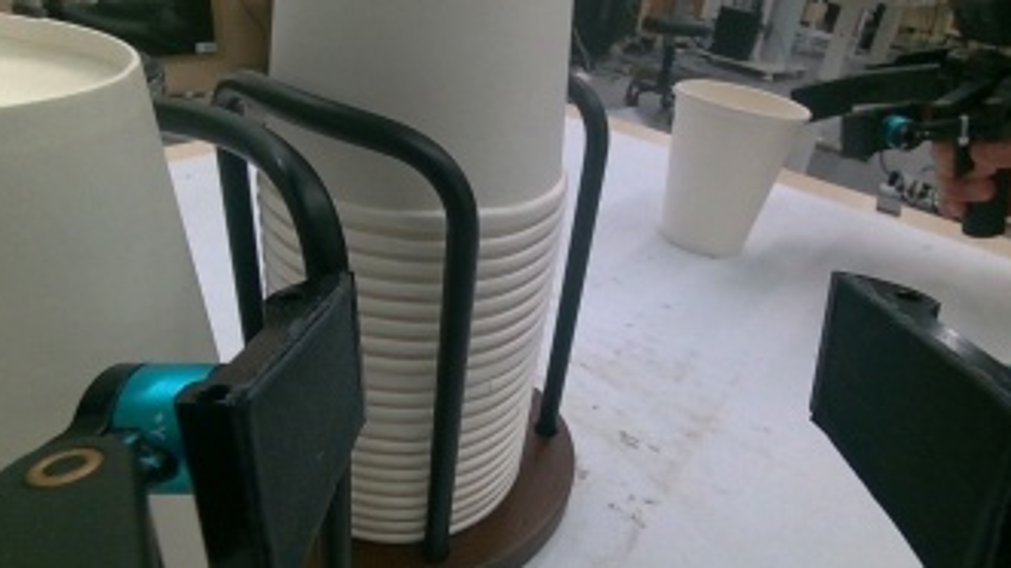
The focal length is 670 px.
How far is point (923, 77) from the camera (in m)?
0.387
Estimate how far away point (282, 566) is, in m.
0.071
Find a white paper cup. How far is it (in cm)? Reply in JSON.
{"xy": [734, 129], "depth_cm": 36.5}
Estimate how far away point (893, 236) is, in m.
0.487
